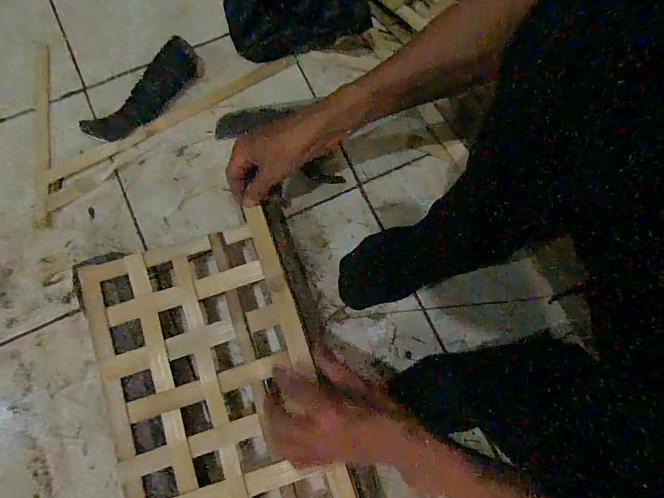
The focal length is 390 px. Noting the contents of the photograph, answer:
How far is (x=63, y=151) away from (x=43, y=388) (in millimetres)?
314

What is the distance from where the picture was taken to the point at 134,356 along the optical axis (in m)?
0.435

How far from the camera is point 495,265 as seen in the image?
491 mm

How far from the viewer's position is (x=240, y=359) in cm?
43.7

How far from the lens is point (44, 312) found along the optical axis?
0.495 metres

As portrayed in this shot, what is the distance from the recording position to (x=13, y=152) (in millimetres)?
539

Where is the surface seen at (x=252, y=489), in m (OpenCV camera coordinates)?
(-0.084, 0.254, 0.409)

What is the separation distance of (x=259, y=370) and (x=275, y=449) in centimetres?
8.5

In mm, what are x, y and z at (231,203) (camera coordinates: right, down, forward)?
(-136, -62, 526)

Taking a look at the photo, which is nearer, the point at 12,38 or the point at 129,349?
the point at 129,349

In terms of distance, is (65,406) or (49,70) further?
(49,70)

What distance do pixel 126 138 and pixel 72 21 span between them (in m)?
0.227

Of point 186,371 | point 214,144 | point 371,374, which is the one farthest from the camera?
point 214,144

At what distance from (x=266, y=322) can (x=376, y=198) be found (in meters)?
0.224

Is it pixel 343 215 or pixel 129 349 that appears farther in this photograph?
pixel 343 215

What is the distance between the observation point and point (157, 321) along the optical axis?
0.444m

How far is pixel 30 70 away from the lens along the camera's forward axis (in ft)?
1.841

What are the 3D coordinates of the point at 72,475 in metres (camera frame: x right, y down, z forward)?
(-0.305, 0.266, 0.455)

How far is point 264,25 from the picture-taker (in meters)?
0.550

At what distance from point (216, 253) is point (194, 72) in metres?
0.279

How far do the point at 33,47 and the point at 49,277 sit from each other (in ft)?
1.127

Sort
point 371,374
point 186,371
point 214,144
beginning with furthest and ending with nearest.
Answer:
1. point 214,144
2. point 371,374
3. point 186,371

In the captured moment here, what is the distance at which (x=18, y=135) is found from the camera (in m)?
0.545
